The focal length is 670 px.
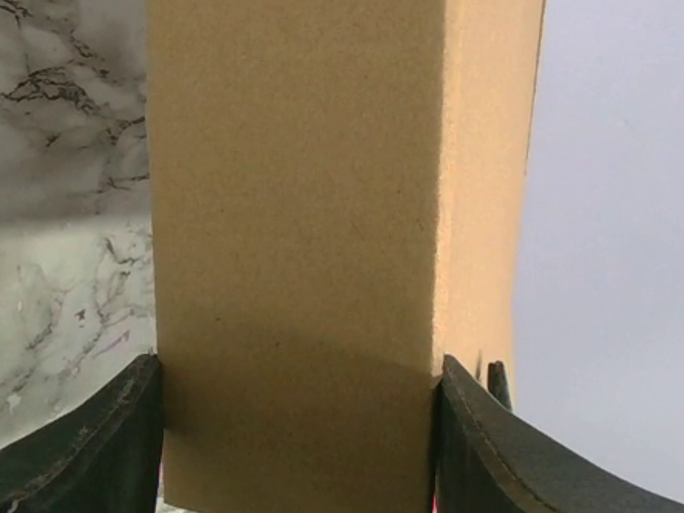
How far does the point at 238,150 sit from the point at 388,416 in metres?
0.057

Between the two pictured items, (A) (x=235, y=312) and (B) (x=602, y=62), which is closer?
(A) (x=235, y=312)

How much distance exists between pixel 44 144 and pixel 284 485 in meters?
0.179

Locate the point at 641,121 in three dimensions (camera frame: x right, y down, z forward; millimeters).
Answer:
(344, -155, 778)

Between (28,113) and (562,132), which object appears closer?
(28,113)

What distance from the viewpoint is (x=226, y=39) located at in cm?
12.0

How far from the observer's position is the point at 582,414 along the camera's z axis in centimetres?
81.5

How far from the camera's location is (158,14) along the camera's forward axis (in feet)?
0.403

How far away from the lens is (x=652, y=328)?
30.82 inches

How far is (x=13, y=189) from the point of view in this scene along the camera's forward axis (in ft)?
0.802

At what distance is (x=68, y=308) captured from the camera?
0.292 metres

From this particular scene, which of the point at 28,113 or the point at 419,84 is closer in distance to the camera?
the point at 419,84

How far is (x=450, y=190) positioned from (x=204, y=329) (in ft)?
0.178

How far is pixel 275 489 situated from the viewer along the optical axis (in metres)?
0.136

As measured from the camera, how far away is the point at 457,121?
120 mm

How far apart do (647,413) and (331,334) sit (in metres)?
0.776

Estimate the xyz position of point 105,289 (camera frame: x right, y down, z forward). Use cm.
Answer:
(-11.1, 1.6, 31.1)

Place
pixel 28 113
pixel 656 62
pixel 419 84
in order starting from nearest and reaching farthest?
pixel 419 84, pixel 28 113, pixel 656 62

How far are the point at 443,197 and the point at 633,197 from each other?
29.17 inches

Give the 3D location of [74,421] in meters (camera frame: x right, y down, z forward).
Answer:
(-0.041, 0.025, 0.100)

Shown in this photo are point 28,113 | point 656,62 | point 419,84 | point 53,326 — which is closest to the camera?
point 419,84

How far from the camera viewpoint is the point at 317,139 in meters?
0.119

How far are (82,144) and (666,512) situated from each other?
256 mm
